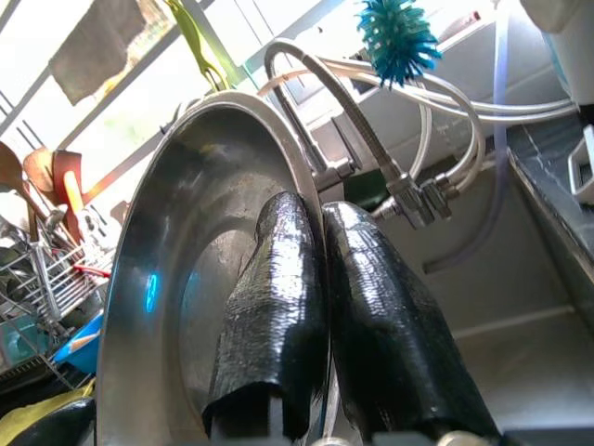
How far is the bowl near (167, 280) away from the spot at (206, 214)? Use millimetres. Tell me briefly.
Measured in 3D, the distance from the bowl near (167, 280) to the spot at (206, 214) is 54 millimetres.

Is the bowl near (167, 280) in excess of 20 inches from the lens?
no

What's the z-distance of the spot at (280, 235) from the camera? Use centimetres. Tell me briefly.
The camera sees the spot at (280, 235) at a depth of 7.2 centimetres.

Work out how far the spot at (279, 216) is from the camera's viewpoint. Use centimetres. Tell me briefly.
The distance from the camera to the spot at (279, 216) is 7.9 centimetres.

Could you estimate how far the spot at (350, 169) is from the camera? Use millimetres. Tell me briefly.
Measured from the camera, the spot at (350, 169) is 494 millimetres away.

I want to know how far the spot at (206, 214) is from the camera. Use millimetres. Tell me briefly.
The camera sees the spot at (206, 214) at a depth of 212 millimetres.

